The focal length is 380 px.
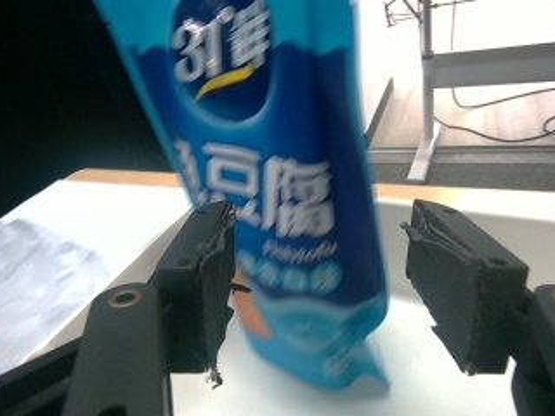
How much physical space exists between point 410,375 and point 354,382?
0.036 m

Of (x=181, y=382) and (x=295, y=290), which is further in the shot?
(x=181, y=382)

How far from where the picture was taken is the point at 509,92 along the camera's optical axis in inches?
75.73

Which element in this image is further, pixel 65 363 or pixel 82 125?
pixel 82 125

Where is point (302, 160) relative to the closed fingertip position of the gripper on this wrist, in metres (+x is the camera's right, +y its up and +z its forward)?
(-0.002, 0.026, 0.046)

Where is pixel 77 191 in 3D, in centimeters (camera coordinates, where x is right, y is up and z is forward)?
(-30.8, 2.5, 59.0)

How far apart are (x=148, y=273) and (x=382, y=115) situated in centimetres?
199.1

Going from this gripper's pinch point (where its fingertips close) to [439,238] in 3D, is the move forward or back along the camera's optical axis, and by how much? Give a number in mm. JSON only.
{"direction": "back", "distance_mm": 26}

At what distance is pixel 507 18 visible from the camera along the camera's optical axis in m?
1.788

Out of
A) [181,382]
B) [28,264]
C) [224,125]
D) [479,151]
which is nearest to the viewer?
[224,125]

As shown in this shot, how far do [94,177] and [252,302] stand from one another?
53.2 centimetres

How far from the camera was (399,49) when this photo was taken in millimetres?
2592

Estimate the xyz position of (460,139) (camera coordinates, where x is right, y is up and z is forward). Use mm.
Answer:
(829, 310, 1672)

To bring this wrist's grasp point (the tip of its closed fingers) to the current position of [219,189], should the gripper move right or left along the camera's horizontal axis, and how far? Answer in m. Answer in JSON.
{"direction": "left", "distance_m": 0.042}

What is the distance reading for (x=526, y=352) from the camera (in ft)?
0.214

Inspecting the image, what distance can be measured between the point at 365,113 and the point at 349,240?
5.612 feet

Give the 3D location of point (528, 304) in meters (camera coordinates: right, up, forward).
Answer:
(0.047, -0.018, 0.068)

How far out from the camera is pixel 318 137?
0.499 ft

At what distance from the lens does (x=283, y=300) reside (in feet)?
0.663

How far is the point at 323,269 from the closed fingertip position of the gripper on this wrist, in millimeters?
75

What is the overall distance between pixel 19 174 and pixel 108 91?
425 millimetres

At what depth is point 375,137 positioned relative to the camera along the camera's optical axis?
1.868 meters

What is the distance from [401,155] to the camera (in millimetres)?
1690

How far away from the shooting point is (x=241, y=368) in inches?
10.58

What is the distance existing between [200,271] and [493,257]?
0.057 m

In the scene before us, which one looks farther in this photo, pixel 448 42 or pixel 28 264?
pixel 448 42

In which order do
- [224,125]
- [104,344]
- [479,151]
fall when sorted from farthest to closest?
[479,151] > [224,125] > [104,344]
